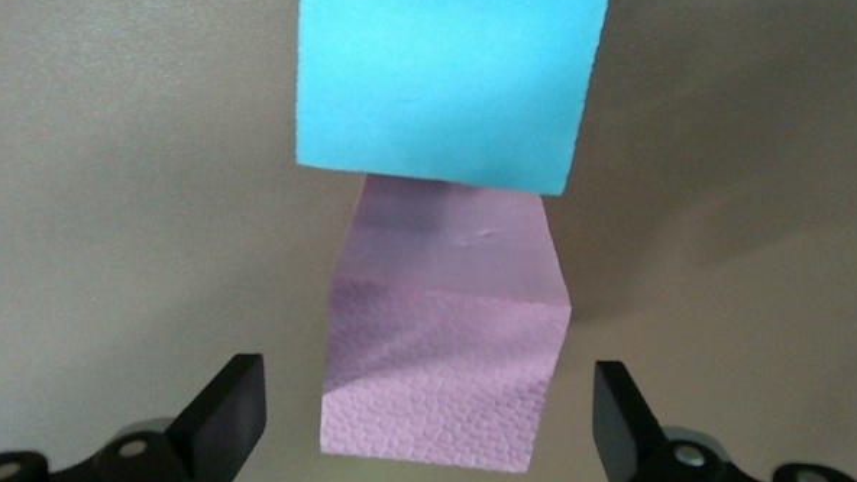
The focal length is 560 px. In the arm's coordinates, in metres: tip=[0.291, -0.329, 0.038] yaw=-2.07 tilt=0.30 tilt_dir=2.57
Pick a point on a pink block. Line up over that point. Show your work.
Pink block: pixel (445, 345)
Where the gripper would land: (429, 387)
Offset right in the picture ≈ 0.006 m
Offset up in the picture ≈ 0.028 m
Picture right, in the arm's axes = (cos(yaw), sin(yaw)) = (cos(-2.07), sin(-2.07)) = (-0.479, -0.878)
Picture up, in the arm's axes = (-sin(yaw), cos(yaw)) = (0.878, -0.479)
Move = offset right × picture right + offset up × picture up = 0.006 × (-0.479, -0.878) + 0.028 × (0.878, -0.479) = (0.022, -0.019) m
Target = tip + move = (0.291, -0.329) + (0.022, -0.019) = (0.313, -0.348) m
Distance to move = √(0.022² + (-0.019)²) = 0.029 m
Lined up before moving (within 0.02 m)? 0.029 ≥ 0.02, so no
